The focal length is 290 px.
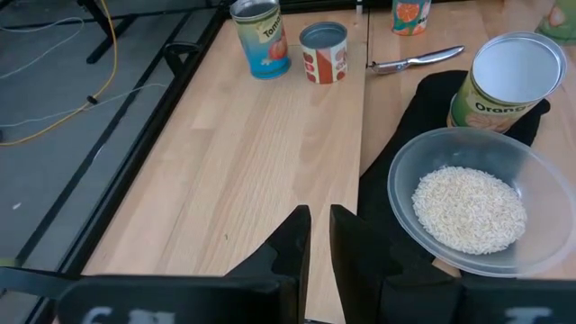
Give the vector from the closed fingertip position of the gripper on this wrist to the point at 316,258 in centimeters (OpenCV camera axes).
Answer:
(1.4, 7.0, 16.8)

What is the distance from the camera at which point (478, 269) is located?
0.241m

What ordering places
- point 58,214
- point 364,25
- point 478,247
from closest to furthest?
1. point 478,247
2. point 364,25
3. point 58,214

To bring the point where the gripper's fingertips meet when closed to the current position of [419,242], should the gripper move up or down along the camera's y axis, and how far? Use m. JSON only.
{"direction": "down", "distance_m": 0.049}

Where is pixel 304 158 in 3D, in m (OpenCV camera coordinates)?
(0.017, -0.008, 0.350)

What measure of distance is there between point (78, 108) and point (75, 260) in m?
2.379

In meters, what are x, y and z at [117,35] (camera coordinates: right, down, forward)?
(-1.736, -1.299, 2.890)

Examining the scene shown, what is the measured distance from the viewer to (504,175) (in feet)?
1.009

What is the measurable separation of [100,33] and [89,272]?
3.495m

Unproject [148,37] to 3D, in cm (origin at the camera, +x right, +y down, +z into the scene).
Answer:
(-135.0, -121.8, 275.2)

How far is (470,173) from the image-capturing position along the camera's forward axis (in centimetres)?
32.0

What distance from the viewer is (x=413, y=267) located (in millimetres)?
62

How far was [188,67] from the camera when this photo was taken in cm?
57.1

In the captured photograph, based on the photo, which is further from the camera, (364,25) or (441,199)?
(364,25)

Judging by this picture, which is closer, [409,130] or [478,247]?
[478,247]

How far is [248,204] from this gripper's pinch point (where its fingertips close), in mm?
226

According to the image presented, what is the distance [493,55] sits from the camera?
261 mm

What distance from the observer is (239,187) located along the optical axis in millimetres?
342

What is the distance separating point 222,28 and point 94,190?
146.6cm

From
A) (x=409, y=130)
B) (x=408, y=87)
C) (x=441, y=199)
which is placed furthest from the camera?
(x=408, y=87)

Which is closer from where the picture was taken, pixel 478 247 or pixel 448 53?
pixel 478 247

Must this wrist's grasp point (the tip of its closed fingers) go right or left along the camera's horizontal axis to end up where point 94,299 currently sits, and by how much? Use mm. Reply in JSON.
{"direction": "left", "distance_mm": 35}

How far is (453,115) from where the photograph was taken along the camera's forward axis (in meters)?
0.345

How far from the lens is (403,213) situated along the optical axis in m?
0.270

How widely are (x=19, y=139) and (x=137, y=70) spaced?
977 millimetres

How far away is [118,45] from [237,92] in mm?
2980

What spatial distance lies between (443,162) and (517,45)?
5.13 inches
